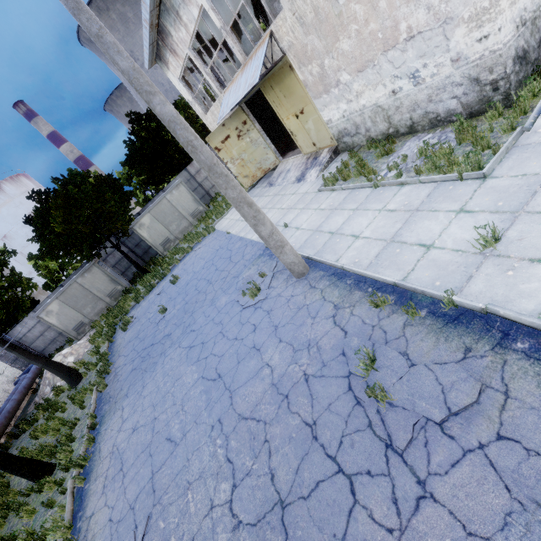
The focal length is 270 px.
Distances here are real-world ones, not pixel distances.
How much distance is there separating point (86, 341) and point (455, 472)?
68.5 feet

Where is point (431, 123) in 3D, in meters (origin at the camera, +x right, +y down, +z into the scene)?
(5.02, -4.57, 8.43)

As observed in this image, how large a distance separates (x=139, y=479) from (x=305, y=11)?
539 inches

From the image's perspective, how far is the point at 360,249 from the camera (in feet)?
21.8

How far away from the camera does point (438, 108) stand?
795cm

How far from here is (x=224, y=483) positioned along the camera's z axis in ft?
15.3

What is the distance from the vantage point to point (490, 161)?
5672 millimetres

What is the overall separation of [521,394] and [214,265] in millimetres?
11330

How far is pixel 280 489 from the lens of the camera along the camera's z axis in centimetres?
400

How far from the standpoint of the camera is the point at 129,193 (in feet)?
66.3

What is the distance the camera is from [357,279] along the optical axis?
600 centimetres

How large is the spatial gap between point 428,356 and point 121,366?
11862 millimetres

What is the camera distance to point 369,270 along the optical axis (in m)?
5.96

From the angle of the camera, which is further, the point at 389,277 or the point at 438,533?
the point at 389,277

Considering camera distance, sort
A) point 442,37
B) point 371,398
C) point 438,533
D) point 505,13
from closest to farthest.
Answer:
point 438,533 → point 371,398 → point 505,13 → point 442,37

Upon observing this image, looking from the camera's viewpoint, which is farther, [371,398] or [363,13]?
[363,13]

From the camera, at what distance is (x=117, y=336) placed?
593 inches

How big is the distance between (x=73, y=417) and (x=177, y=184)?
16.4 meters

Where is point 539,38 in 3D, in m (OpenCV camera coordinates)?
(6.49, -5.59, 6.52)

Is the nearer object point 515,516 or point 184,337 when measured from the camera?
point 515,516

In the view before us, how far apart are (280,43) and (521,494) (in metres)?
13.2

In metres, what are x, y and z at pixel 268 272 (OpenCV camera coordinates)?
(-0.07, 0.07, 8.90)

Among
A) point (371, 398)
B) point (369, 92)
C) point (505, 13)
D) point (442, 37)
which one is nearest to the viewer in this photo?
point (371, 398)
